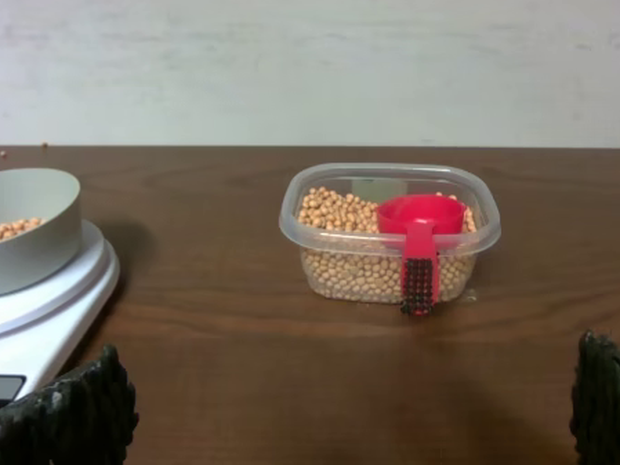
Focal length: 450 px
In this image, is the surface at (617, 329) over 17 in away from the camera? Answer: no
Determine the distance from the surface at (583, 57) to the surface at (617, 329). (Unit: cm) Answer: about 36.6 cm
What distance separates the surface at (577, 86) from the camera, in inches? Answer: about 21.0 in
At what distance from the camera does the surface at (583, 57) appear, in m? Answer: about 0.514 m
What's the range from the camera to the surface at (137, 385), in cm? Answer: about 29.5 cm
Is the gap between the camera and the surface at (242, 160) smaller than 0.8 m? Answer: yes
